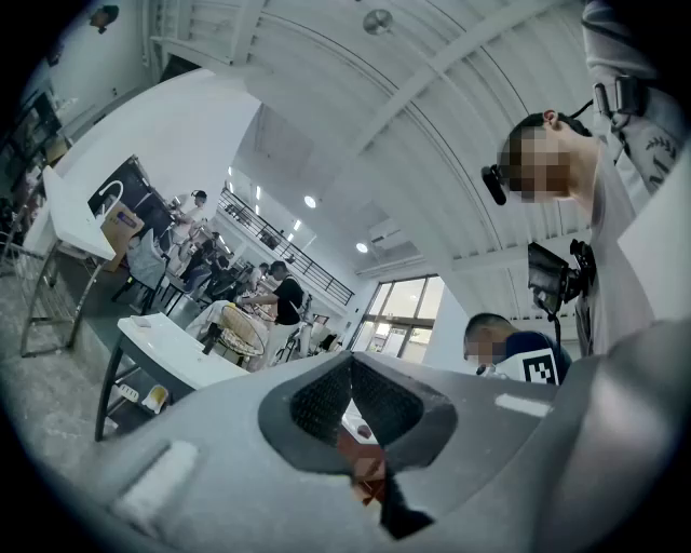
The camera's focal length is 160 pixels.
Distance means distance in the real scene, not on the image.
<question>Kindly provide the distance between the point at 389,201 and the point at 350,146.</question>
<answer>The distance is about 0.67m.</answer>
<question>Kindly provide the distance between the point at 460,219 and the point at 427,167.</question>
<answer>The distance is about 0.67m.</answer>
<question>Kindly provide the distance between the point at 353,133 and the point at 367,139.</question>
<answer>The distance is about 0.17m.</answer>
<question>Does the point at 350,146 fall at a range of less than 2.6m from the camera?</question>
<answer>yes</answer>
